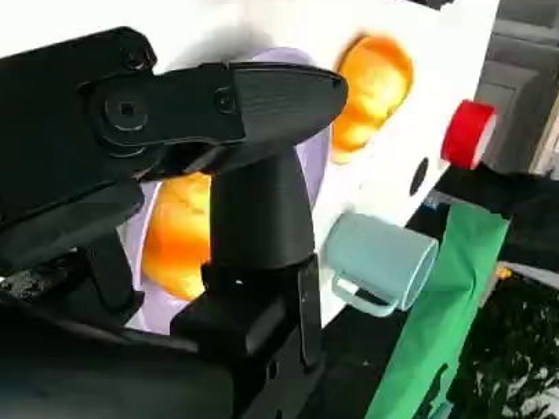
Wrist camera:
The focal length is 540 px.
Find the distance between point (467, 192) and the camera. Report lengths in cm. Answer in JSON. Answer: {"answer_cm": 151.4}
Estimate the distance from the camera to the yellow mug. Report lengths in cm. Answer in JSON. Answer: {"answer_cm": null}
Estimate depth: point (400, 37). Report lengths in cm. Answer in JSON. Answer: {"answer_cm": 52.1}
